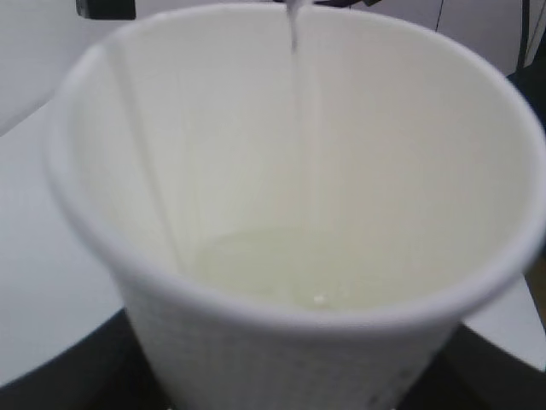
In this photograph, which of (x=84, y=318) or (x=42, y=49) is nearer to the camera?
(x=84, y=318)

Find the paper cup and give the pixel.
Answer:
(281,171)

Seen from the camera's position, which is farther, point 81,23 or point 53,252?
point 81,23

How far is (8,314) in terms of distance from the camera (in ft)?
1.071

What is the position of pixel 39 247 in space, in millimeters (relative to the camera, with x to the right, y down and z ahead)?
(-213, 51, 386)

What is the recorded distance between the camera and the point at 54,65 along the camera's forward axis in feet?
2.056

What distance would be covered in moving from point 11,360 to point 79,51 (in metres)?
0.519

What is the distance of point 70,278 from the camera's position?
358mm

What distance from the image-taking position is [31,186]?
458mm

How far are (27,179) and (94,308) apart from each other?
0.697ft

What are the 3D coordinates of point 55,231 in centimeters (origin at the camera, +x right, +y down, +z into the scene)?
(-20.7, 3.9, 40.4)

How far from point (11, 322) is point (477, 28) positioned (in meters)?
0.965

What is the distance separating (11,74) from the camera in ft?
1.829

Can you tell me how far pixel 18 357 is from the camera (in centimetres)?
30.0

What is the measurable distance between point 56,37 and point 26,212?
0.323m

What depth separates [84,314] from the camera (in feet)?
1.085

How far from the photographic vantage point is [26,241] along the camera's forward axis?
15.39 inches

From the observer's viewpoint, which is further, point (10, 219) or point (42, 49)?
point (42, 49)
